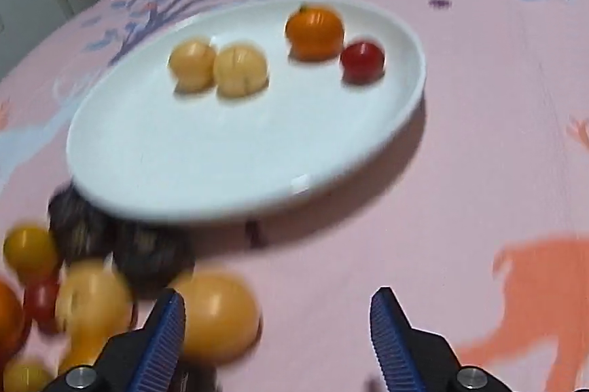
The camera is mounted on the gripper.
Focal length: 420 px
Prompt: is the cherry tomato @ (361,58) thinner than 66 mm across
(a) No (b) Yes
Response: b

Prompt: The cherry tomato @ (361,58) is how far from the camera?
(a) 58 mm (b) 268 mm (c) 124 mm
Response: b

